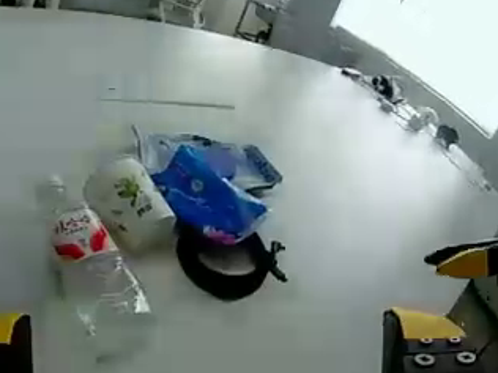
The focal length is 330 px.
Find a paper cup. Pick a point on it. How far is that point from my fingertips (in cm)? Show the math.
Where the fingertips would meet: at (200, 298), depth ≈ 12.4 cm
Paper cup: at (122, 191), depth ≈ 31.2 cm
Ahead = object depth − fingertip depth = 31.2 − 12.4 = 18.8 cm
Right of the fingertips ≈ -7.9 cm
Down from the fingertips ≈ -3.1 cm
Straight-line distance = √(ahead² + right² + down²) = √(18.8² + (-7.9)² + (-3.1)²) = 20.6 cm
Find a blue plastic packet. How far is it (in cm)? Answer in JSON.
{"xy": [205, 202], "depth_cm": 37.9}
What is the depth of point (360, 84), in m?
1.588
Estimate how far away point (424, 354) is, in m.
0.069
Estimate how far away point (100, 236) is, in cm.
26.0
